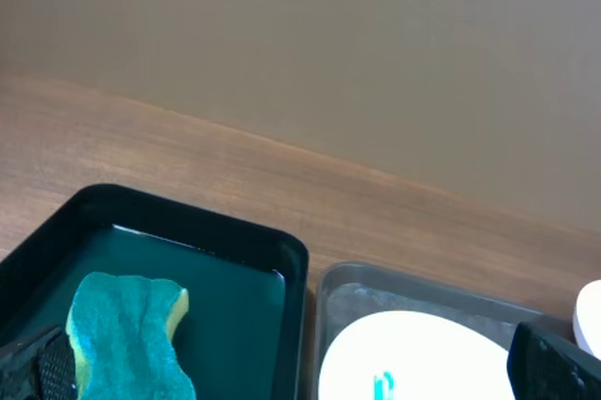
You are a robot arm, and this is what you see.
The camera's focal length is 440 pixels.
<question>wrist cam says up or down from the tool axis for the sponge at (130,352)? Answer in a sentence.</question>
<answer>To point straight at the sponge at (130,352), the robot's hand shifts in its camera picture down.</answer>
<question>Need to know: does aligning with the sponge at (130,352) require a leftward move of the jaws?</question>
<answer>Yes</answer>
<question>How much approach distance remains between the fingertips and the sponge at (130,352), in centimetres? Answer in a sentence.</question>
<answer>Projected onto the approach axis, the distance from the fingertips to the sponge at (130,352) comes to 10.4 cm.</answer>
